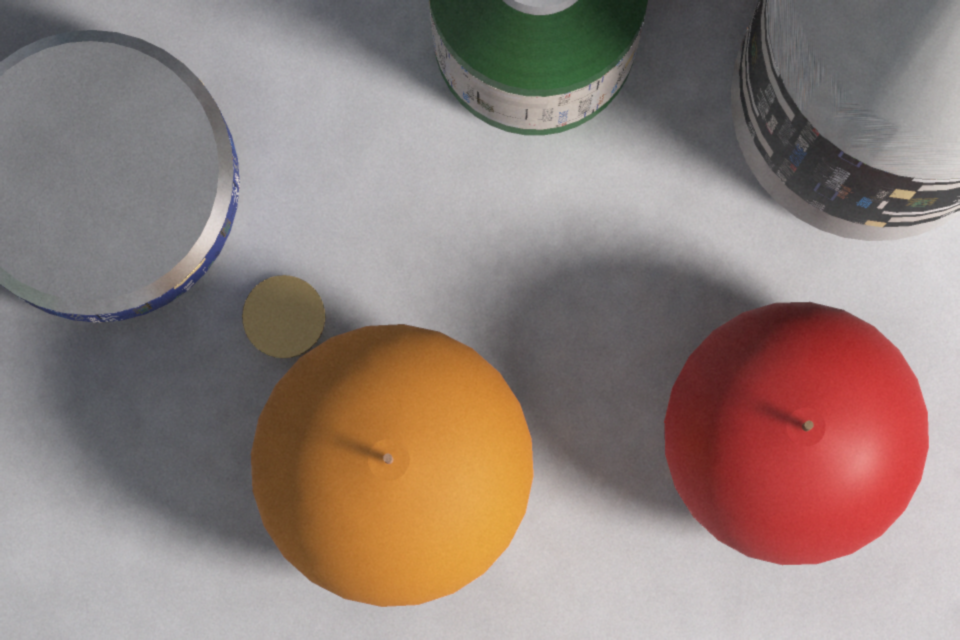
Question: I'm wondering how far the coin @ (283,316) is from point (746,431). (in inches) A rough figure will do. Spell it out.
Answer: Six inches.

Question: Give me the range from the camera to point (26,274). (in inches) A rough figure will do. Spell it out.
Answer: Forty-three inches.

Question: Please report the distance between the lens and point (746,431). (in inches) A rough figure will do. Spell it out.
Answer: Forty-two inches.

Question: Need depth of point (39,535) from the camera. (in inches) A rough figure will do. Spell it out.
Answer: Forty-four inches.

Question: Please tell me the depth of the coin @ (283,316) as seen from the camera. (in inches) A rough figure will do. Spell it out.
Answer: Forty-four inches.

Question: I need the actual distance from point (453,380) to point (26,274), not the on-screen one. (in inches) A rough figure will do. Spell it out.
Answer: Five inches.

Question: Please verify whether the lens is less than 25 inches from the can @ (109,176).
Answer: No.

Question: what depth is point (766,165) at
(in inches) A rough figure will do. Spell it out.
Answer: Forty-three inches.

